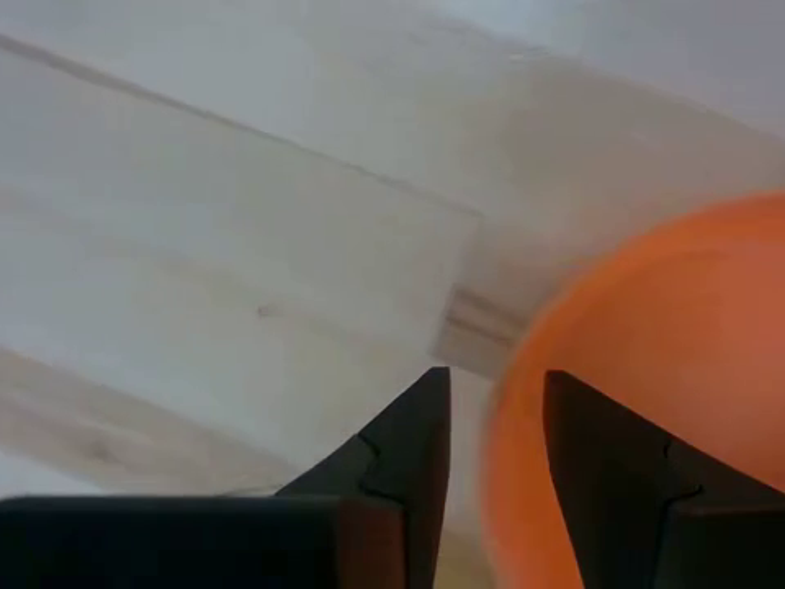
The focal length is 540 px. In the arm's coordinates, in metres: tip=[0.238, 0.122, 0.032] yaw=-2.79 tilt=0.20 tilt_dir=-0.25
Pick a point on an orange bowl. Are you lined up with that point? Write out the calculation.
Orange bowl: at (722, 377)
Where the gripper would land: (513, 325)
Offset right in the picture ≈ 0.058 m
Offset up in the picture ≈ -0.011 m
Picture right, in the arm's axes = (cos(yaw), sin(yaw)) = (cos(-2.79), sin(-2.79)) = (-0.939, -0.344)
Picture up, in the arm's axes = (-sin(yaw), cos(yaw)) = (0.344, -0.939)
Move = offset right * picture right + offset up * picture up = 0.058 * (-0.939, -0.344) + (-0.011) * (0.344, -0.939) = (-0.058, -0.010) m
New position = tip + move = (0.238, 0.122) + (-0.058, -0.010) = (0.180, 0.112) m
Distance to move = sqrt((-0.058)^2 + (-0.010)^2) = 0.059 m
Lined up (within 0.02 m)? 0.059 >= 0.02, so no
